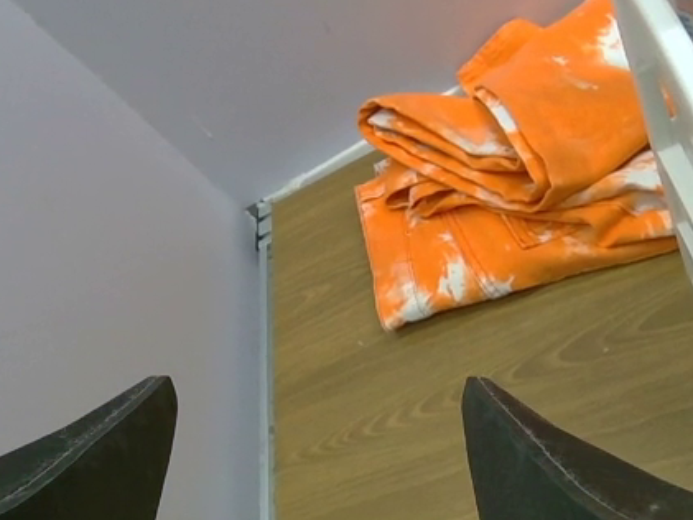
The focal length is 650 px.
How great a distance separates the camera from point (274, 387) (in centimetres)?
59.8

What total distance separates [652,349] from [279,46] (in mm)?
445

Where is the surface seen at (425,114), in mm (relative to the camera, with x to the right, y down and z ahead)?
(68, -125, 567)

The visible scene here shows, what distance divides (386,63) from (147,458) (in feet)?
1.989

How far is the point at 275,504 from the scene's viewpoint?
1.719ft

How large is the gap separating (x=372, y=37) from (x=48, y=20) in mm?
305

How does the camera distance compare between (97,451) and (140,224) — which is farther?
(140,224)

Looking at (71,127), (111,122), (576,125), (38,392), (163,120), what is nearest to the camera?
(38,392)

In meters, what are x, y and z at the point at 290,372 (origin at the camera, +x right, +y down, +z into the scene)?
(-0.052, 0.105, 0.596)

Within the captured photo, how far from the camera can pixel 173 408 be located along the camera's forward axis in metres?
0.150

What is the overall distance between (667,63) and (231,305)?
0.536m

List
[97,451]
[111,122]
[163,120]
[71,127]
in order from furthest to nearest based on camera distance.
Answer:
[163,120] → [111,122] → [71,127] → [97,451]

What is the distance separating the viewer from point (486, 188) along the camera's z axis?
518 mm

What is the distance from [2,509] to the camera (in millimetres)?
73

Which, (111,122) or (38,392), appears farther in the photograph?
(111,122)

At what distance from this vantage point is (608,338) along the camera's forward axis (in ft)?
1.475

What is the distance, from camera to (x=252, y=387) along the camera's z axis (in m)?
0.642

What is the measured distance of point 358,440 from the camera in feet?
1.689

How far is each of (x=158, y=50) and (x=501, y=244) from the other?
38.6 cm

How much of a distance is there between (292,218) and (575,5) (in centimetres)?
35.6

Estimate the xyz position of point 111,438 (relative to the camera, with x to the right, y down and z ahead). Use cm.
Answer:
(-4.0, 3.0, 10.7)

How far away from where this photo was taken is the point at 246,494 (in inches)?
22.61

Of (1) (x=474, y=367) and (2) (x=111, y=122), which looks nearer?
(1) (x=474, y=367)
